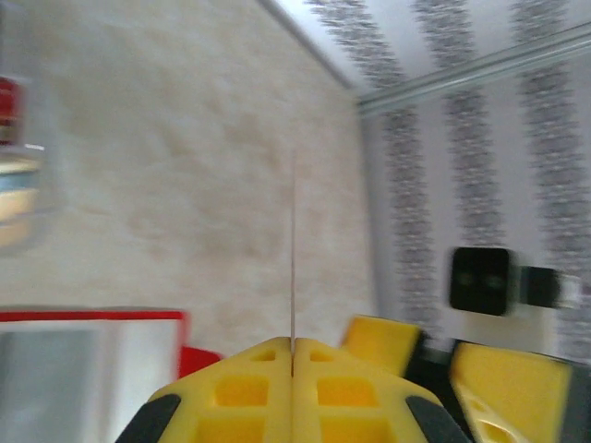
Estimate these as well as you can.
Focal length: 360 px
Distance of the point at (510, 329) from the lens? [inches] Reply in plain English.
In this image, the depth of the point at (510, 329) is roughly 8.2 in.
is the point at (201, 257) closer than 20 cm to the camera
No.
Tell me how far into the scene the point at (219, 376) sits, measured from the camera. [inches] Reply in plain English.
The point at (219, 376) lies at roughly 2.8 in from the camera.
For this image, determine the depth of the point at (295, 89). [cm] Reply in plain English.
From the lens, the point at (295, 89) is about 55.2 cm away.
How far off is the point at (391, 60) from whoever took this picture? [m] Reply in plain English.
The depth of the point at (391, 60) is 0.700 m.
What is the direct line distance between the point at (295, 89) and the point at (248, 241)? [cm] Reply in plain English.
The straight-line distance between the point at (295, 89) and the point at (248, 241) is 27.2 cm.
